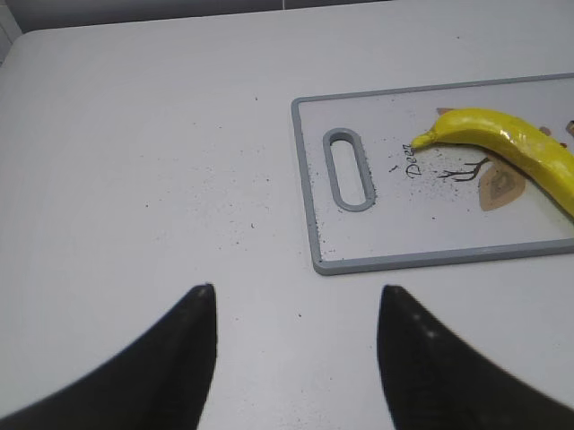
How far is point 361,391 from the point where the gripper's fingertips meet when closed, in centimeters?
22.8

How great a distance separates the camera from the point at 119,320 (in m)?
0.36

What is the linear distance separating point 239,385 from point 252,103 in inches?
12.45

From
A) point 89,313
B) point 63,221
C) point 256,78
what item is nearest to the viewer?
point 89,313

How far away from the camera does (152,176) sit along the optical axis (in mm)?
452

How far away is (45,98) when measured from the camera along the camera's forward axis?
0.54m

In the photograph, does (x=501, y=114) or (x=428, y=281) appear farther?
(x=501, y=114)

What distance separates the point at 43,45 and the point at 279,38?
322 millimetres

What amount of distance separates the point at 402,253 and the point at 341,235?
0.06 metres

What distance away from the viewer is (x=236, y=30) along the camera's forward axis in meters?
0.61

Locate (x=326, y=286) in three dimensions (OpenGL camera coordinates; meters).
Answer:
(0.031, -0.071, -0.370)

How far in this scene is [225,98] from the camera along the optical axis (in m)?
0.52

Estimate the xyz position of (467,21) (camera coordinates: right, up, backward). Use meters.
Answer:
(0.242, 0.246, -0.605)

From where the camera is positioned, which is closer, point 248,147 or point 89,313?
point 89,313

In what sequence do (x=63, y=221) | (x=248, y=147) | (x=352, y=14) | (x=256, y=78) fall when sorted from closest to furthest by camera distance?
(x=63, y=221) → (x=248, y=147) → (x=256, y=78) → (x=352, y=14)

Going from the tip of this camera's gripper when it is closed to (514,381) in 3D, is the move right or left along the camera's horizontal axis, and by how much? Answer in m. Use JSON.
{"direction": "right", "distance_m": 0.036}

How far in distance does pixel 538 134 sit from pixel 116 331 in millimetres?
409

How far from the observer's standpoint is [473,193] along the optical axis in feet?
1.36

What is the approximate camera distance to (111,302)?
0.37m

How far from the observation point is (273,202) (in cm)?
42.4

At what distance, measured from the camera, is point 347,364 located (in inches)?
12.94

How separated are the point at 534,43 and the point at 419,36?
0.472 feet

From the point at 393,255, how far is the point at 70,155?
350 mm

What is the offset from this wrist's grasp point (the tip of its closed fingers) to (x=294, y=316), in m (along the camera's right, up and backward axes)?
(0.002, -0.060, -0.233)

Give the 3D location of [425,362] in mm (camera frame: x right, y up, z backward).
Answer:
(26, -30, -84)

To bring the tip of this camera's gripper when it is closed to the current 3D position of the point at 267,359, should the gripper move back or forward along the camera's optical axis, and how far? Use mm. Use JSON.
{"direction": "forward", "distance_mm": 213}
